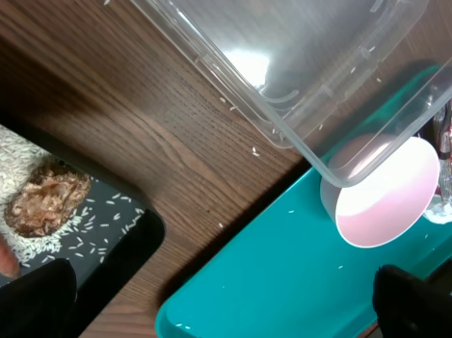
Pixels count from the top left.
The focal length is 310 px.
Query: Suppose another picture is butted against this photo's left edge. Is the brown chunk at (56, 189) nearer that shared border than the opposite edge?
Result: Yes.
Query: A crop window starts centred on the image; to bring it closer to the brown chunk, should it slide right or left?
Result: Left.
